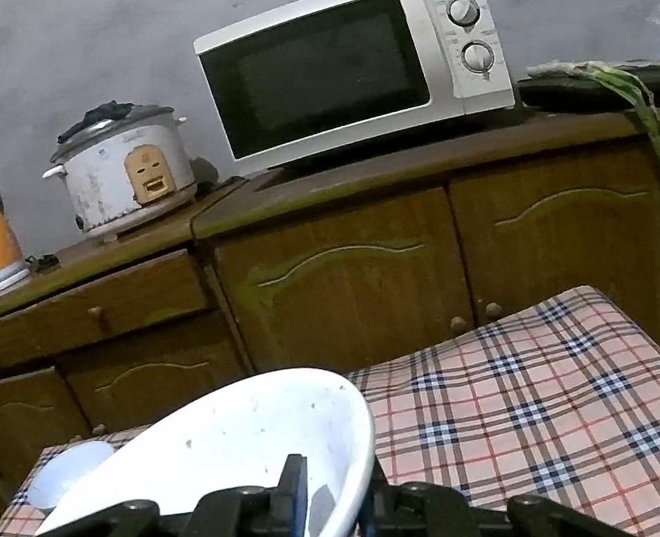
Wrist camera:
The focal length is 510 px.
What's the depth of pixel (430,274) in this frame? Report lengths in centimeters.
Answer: Its depth is about 77.8cm.
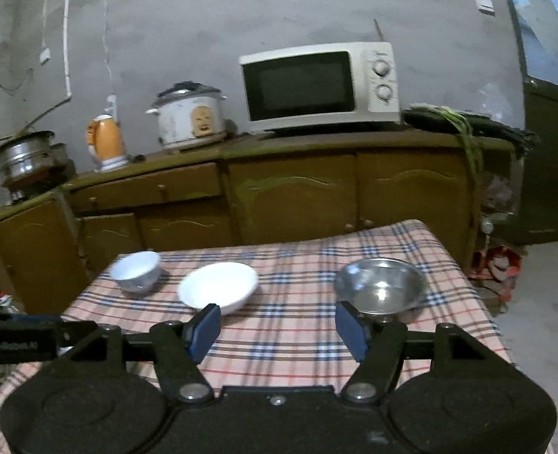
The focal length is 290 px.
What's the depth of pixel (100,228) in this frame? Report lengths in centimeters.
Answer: Its depth is about 101.8cm.
